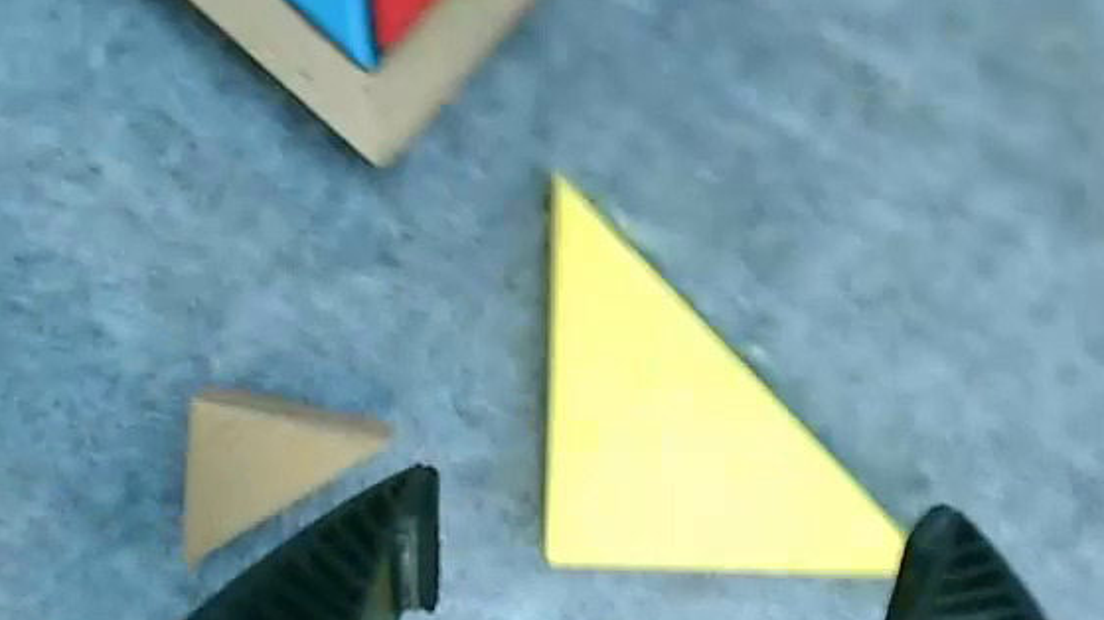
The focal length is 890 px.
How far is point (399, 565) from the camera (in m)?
0.11
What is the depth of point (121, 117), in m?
0.14
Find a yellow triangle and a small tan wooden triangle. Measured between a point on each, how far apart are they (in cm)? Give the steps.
Yellow triangle: pixel (680, 465), depth ~ 15.4 cm
Small tan wooden triangle: pixel (263, 453), depth ~ 15.1 cm
Difference in the image plane ~ 7.1 cm
Depth difference = 15.4 - 15.1 = 0.3 cm
Straight-line distance = sqrt(difference in the image plane**2 + depth difference**2) = sqrt(7.1**2 + 0.3**2) = 7.1 cm
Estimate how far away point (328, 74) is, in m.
0.13
